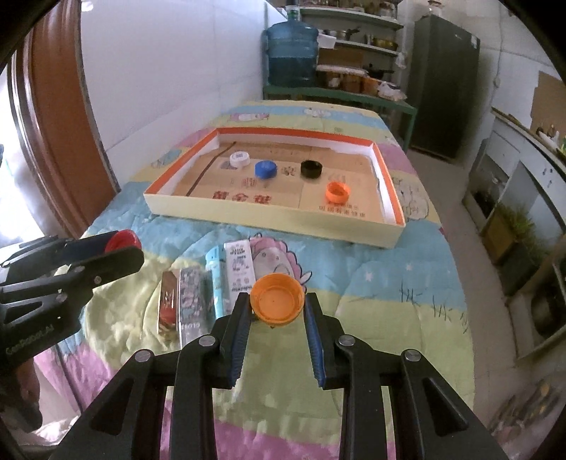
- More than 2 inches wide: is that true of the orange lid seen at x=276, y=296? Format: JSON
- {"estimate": false}
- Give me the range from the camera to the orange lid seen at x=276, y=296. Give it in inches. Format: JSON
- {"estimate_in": 4.8}
